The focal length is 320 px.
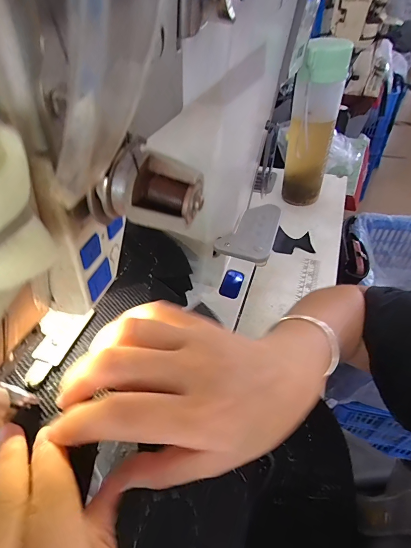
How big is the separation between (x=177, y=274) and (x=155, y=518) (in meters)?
0.229

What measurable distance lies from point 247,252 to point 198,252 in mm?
71

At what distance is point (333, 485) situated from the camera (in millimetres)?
289

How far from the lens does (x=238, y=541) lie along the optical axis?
0.837 feet

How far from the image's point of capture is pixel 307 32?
378 millimetres

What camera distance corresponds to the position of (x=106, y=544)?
0.133 metres

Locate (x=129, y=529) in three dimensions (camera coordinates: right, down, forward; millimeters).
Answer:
(-41, 137, 174)

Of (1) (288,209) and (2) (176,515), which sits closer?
(2) (176,515)

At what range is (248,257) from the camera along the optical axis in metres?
0.389

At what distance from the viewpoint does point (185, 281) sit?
0.368 m

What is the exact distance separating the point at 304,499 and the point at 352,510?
0.042 meters

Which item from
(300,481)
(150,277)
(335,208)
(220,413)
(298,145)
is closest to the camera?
(220,413)

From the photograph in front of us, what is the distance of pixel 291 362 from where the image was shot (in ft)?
0.647

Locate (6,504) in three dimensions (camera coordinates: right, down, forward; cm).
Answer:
(-7.5, 8.7, 12.2)

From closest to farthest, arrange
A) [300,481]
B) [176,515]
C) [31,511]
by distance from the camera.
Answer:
1. [31,511]
2. [176,515]
3. [300,481]

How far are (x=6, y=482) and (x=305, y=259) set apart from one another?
1.496 feet

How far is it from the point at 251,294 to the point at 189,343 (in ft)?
0.990

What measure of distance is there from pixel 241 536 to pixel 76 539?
201 mm

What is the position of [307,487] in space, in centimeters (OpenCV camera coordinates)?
(9.0, 18.8, 28.5)

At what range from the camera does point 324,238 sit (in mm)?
528

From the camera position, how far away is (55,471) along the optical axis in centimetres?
13.5

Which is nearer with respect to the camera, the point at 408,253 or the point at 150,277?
the point at 150,277
